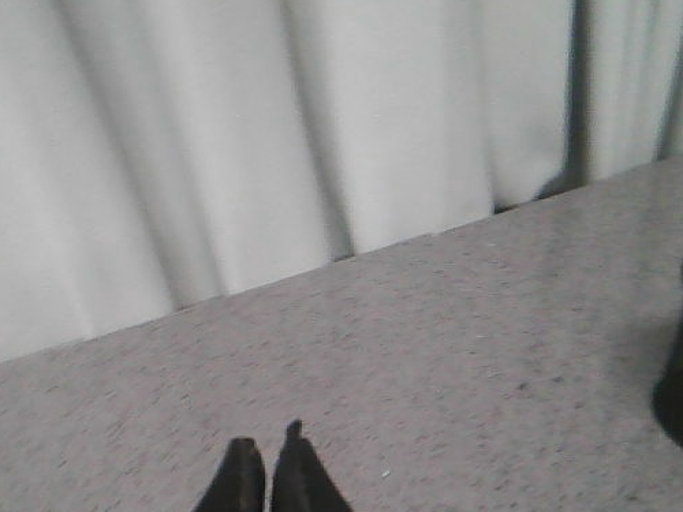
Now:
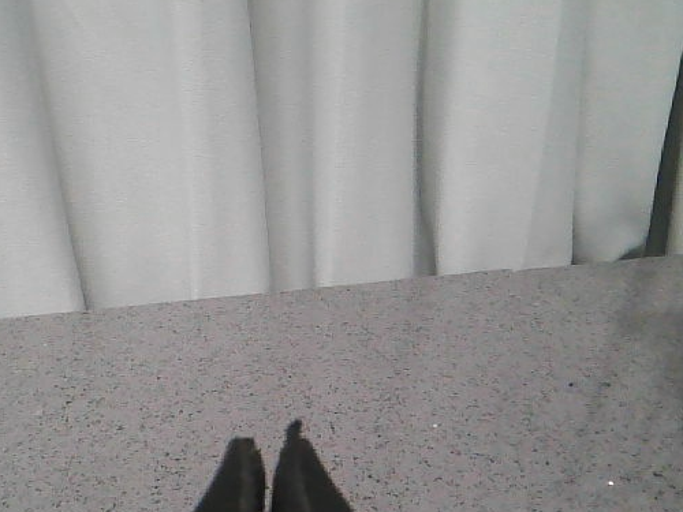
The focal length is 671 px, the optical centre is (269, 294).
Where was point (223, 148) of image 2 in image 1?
[77, 174]
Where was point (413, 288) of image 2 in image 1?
[331, 280]
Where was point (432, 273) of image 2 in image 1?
[348, 252]
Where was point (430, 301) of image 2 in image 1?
[352, 293]
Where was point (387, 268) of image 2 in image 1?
[298, 260]
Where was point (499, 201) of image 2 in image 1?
[407, 166]
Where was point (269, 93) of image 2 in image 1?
[121, 93]
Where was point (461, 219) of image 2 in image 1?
[369, 192]
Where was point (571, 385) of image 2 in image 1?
[517, 382]
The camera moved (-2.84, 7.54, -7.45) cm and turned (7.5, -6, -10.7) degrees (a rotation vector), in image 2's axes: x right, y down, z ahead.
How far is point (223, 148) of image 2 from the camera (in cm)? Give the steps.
In image 1: (77, 174)
Lens distortion: small
Corrected for the turn = (77, 174) rotated by (-7.5, 6, 10.7) degrees = (170, 239)
Parallax in y = 239 - 148 = 91 px
Pixels from centre = 239 - 294 = -55 px
Depth = (focal length × move down - pixels from centre × move ahead) / parallax = (671 × 7.54 - (-55) × (-7.45)) / 91 = (5059.34 - 409.75) / 91 = 4649.59 / 91 = 51.1 cm
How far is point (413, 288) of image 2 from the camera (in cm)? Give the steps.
In image 1: (331, 280)
Lens distortion: small
Corrected for the turn = (331, 280) rotated by (-7.5, 6, 10.7) degrees = (396, 387)
Parallax in y = 387 - 288 = 99 px
Pixels from centre = 387 - 294 = 93 px
Depth = (focal length × move down - pixels from centre × move ahead) / parallax = (671 × 7.54 - 93 × (-7.45)) / 99 = (5059.34 - (-692.85)) / 99 = 5752.19 / 99 = 58.1 cm
